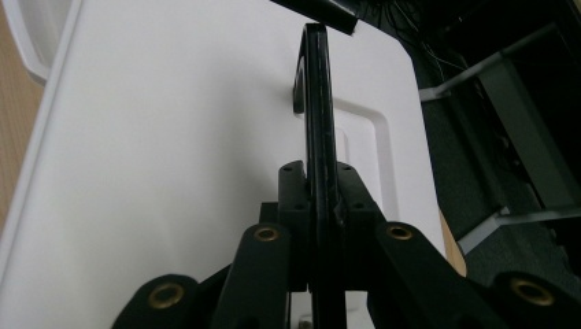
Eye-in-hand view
Seen from the camera, the spot at pixel (x=419, y=21) lies at a depth of 6 feet.
By my estimate, the spot at pixel (x=500, y=84) is 4 feet from the camera.
Relative to the camera, the spot at pixel (x=481, y=274) sits at a depth of 4 feet.
The distance of the spot at pixel (x=440, y=50) from the spot at pixel (x=481, y=274) is about 4 feet.
